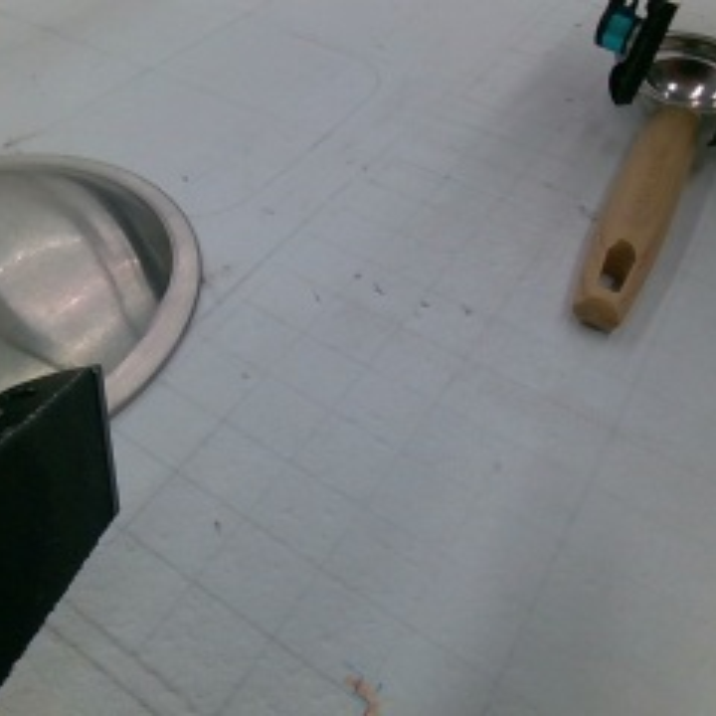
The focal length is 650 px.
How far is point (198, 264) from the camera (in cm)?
22.4
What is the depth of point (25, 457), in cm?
7.2
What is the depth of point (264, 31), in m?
0.346
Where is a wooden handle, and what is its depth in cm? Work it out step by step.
Location: (633, 225)
Edges: (607, 204), (667, 230)
Size in pixels = √((667 − 607)² + (230 − 204)²) = 65 px
Real size ≈ 2.3 cm
Depth = focal length × real size / size in pixels = 650 × 2.3 / 65 = 23.0 cm
